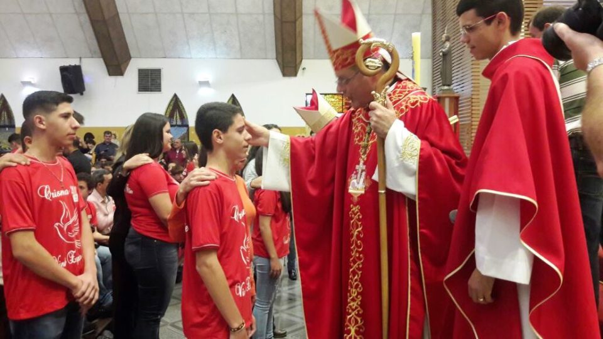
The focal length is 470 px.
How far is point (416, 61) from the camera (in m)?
2.111
